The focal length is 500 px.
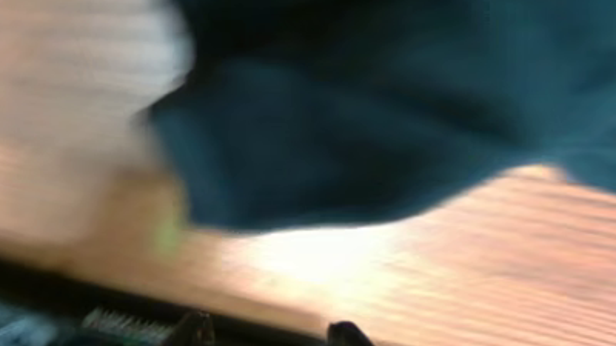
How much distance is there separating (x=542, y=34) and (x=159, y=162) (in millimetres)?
143

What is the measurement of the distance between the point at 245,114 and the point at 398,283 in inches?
4.64

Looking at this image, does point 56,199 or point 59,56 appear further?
point 56,199

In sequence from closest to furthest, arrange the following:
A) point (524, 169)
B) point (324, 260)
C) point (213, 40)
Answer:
1. point (213, 40)
2. point (524, 169)
3. point (324, 260)

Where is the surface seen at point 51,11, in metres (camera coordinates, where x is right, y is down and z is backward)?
(-0.084, -0.053, -0.157)

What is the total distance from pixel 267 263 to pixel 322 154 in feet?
0.256

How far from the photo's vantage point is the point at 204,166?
193 millimetres

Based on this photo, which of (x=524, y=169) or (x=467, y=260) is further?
(x=467, y=260)

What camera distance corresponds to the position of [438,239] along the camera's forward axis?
218 millimetres

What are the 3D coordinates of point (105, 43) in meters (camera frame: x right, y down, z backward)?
(-0.069, -0.044, -0.164)

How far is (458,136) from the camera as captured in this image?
175 mm

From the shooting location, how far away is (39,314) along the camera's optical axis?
0.245 metres

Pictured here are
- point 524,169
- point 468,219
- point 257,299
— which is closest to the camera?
point 524,169

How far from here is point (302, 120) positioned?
177 millimetres

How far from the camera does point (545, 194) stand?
197mm

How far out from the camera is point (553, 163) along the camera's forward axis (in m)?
0.186

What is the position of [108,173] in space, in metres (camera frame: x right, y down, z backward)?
(-0.084, 0.000, -0.206)

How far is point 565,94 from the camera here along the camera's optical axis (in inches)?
6.36

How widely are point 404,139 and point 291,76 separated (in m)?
0.046

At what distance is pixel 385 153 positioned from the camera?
0.599 feet

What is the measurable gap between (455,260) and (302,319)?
0.090m

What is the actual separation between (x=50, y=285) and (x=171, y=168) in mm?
100

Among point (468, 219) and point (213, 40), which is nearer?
point (213, 40)
